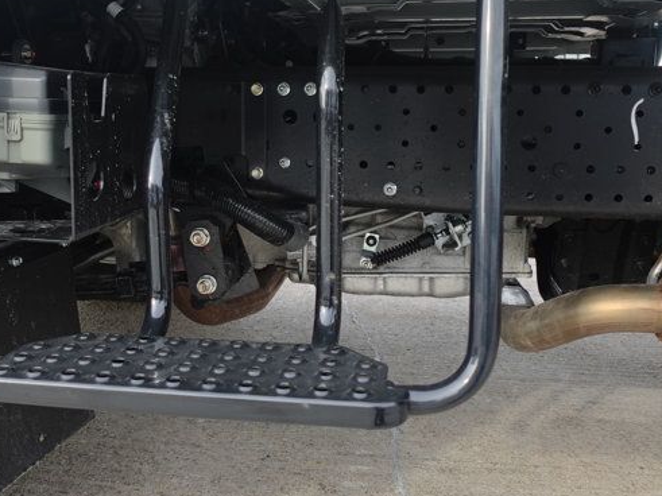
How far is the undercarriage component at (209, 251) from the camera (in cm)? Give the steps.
Endpoints: (211, 214), (211, 300)
Real span ≈ 17.4 cm
Span in the image = 300 - 214 = 86 px
Focal length ≈ 770 px
Depth = focal length * real span / span in the image = 770 * 17.4 / 86 = 155.8 cm
